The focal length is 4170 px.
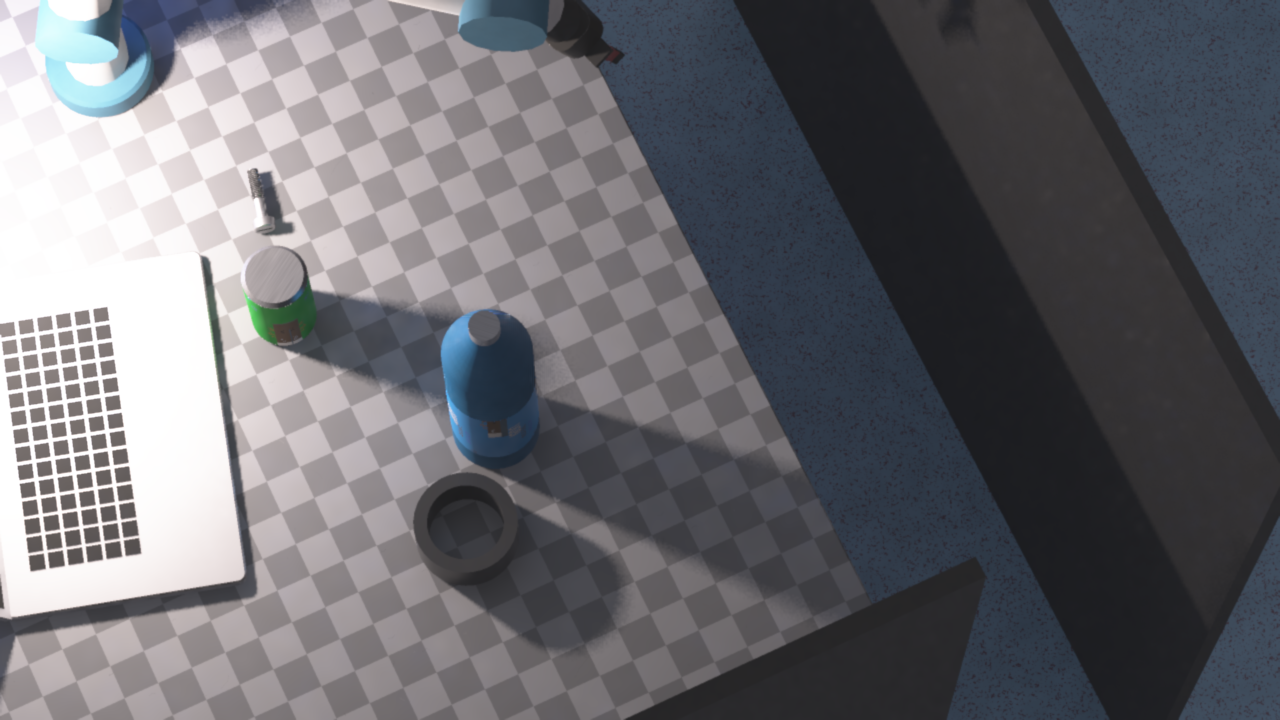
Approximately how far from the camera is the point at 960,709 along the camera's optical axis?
491.7cm

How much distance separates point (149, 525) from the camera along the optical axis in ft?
13.58

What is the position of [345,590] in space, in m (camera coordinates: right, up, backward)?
(-0.292, -0.228, -4.128)

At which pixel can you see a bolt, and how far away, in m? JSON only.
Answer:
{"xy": [259, 204], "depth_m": 4.241}

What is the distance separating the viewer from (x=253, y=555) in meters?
4.14

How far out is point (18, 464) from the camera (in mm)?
4159

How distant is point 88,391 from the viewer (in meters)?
4.18

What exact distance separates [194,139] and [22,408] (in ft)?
1.10

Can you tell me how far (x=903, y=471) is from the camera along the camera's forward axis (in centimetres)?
501.2

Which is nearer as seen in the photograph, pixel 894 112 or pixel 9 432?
pixel 9 432

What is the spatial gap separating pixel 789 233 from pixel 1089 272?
3.401ft

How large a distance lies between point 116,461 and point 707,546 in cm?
59.6

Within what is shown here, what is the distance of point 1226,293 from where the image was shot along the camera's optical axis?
5.08 meters

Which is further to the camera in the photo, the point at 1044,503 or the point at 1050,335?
the point at 1044,503

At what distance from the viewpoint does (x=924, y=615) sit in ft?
11.84

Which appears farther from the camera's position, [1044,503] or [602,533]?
[1044,503]

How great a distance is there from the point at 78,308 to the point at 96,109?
8.33 inches

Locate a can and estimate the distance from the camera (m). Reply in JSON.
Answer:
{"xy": [279, 295], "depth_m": 4.098}

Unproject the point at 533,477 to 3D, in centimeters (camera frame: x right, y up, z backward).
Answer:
(-10.6, -11.7, -416.5)
